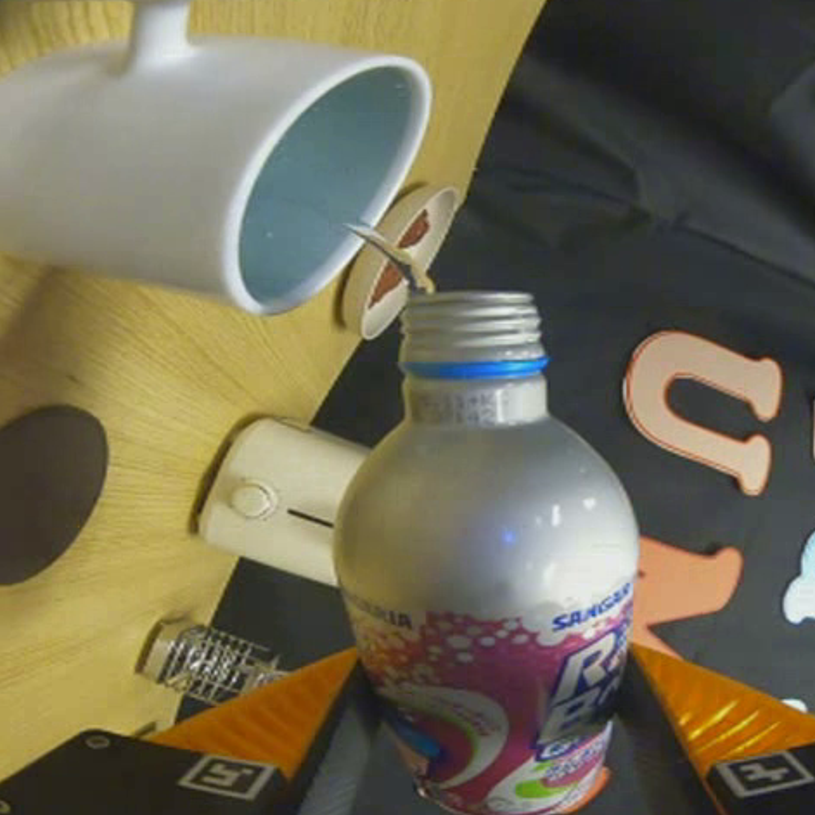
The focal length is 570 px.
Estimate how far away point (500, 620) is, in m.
0.098
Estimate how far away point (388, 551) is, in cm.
10.1
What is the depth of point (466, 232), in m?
0.808
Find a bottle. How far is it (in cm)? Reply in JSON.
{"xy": [487, 519], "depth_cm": 9.7}
